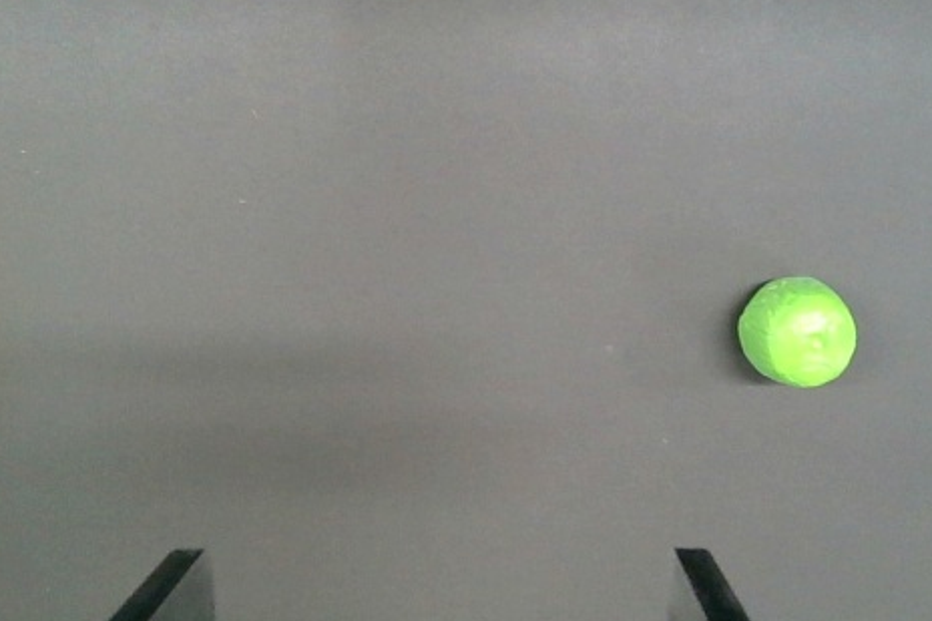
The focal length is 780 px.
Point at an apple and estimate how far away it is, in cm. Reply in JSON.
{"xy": [794, 332], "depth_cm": 51.0}
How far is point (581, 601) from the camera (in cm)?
62.5
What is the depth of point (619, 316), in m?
0.58
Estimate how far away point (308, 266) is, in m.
0.57
